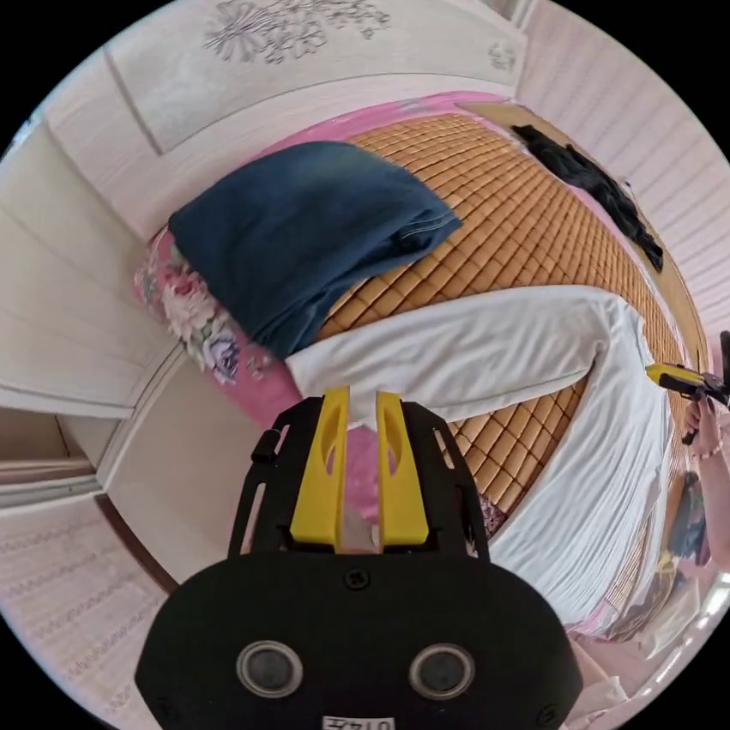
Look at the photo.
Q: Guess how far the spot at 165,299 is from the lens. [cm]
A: 27.3 cm
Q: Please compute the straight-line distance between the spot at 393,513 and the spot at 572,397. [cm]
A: 35.2 cm
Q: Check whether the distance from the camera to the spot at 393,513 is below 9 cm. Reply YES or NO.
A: YES
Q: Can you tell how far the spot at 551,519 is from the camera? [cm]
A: 22.5 cm
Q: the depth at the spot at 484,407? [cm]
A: 25.0 cm
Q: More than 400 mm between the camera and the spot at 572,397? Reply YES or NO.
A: NO
